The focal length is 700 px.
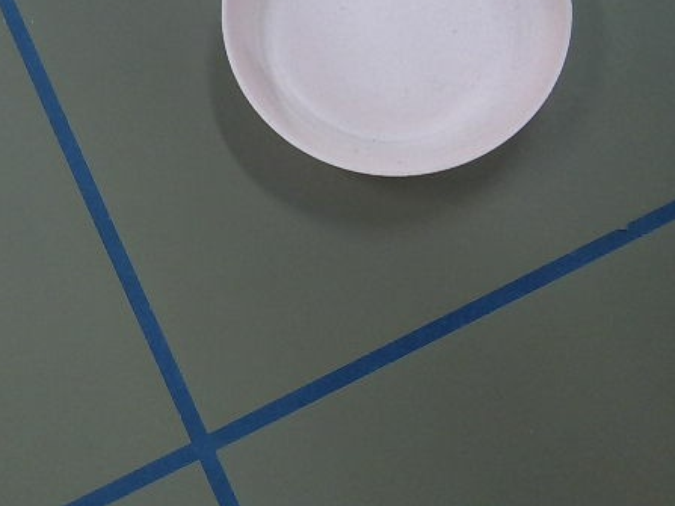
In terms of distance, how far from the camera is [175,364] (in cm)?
40.2

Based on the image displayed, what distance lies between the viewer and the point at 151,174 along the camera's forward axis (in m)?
0.415

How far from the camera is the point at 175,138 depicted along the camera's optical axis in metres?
0.418

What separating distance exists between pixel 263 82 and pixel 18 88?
0.509ft

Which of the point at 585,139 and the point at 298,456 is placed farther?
the point at 585,139

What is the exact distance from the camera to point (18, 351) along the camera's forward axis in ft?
1.312

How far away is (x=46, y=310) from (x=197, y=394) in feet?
0.336

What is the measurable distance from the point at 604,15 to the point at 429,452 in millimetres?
281

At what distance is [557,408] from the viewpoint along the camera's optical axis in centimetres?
40.4

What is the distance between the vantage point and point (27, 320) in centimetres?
40.2

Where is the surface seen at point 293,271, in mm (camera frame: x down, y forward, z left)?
(11, 410, 26)

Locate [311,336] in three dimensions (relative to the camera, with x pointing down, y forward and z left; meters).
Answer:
(0.048, 0.405, 0.015)

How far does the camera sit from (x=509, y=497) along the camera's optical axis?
15.64 inches

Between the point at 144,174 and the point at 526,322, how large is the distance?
0.240m

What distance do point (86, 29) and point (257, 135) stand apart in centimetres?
12.9

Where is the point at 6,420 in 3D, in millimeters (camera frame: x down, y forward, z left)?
(96, 395, 190)

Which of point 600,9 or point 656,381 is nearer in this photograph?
point 656,381

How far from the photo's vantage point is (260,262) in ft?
1.344

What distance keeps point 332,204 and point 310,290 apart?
0.053 m

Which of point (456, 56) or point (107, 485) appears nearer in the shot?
point (107, 485)

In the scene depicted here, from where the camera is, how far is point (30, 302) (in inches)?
15.89
